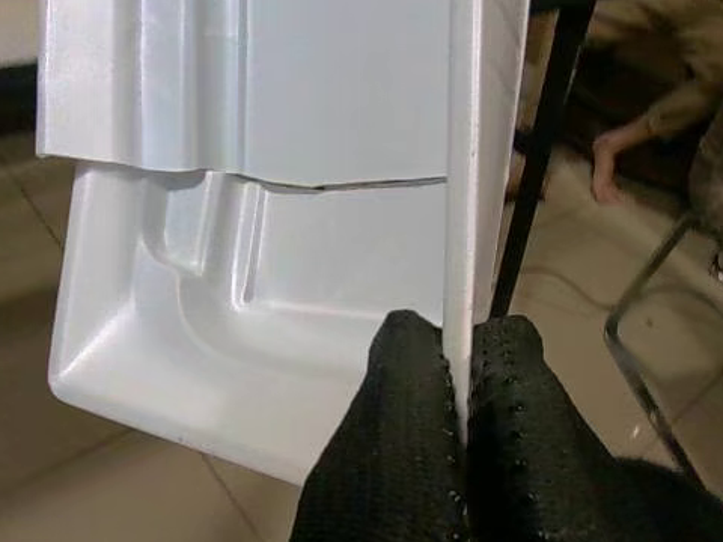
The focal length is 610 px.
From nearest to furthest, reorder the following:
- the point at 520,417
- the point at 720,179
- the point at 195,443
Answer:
1. the point at 520,417
2. the point at 195,443
3. the point at 720,179

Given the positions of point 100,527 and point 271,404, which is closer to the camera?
point 271,404

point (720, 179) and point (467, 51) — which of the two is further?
point (720, 179)

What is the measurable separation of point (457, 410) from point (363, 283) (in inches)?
3.28

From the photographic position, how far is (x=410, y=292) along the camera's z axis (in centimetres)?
15.1

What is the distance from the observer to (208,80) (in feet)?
0.542

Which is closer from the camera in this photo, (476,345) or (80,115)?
(476,345)

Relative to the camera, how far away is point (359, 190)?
6.20 inches

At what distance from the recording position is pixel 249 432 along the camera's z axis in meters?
0.137

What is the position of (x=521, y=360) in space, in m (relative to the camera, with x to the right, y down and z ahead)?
(0.021, 0.011, 0.076)

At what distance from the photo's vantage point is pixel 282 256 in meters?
0.168

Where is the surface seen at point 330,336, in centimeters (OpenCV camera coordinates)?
(-0.8, 1.7, 15.9)

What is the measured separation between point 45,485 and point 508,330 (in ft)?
3.328

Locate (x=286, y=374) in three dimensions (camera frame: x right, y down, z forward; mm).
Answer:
(-18, 26, 154)

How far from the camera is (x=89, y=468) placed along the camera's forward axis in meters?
0.938

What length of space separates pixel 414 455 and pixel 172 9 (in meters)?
0.139

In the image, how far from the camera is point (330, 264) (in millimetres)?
163

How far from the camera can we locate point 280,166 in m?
0.165

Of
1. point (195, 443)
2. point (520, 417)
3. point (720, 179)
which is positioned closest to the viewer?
point (520, 417)

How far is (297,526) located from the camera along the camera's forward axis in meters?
0.062

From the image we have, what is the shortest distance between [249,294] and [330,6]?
7.8cm

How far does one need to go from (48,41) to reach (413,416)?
12.9 centimetres

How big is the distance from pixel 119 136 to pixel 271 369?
6.9cm
